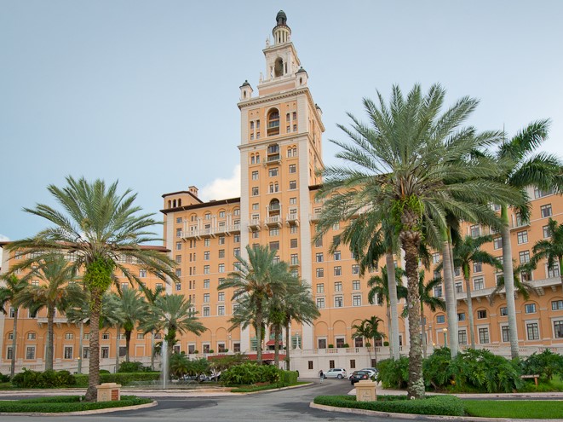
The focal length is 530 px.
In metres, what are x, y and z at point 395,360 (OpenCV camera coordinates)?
(7.14, 9.32, 33.16)

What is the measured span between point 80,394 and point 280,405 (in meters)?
18.4

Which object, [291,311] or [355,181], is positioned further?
[291,311]

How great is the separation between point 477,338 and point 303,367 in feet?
74.9

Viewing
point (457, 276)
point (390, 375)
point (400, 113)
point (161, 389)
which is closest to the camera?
point (400, 113)

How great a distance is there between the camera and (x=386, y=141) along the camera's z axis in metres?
25.2

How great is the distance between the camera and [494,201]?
26.9 meters

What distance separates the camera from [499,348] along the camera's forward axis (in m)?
52.5

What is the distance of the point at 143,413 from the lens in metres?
21.5

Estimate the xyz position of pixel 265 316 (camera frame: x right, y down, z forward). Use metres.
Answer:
(-1.63, 10.67, 53.56)

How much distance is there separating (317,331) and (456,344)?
4838 centimetres

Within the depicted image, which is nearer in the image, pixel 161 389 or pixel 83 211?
pixel 83 211

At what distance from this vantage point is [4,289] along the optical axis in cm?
5547

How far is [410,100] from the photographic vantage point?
24.6m

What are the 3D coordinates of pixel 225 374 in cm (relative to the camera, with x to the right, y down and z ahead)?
(-419, 1220, 3956)

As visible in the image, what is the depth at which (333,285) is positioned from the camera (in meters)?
77.9

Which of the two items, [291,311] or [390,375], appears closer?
[390,375]

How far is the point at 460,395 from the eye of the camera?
26.0m

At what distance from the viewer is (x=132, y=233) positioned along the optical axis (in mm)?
29859

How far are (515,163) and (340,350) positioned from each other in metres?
46.7

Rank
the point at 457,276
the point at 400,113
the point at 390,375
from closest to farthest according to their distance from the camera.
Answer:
1. the point at 400,113
2. the point at 390,375
3. the point at 457,276

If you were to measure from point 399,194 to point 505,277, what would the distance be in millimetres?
11520

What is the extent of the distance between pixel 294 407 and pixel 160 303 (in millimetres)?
39380
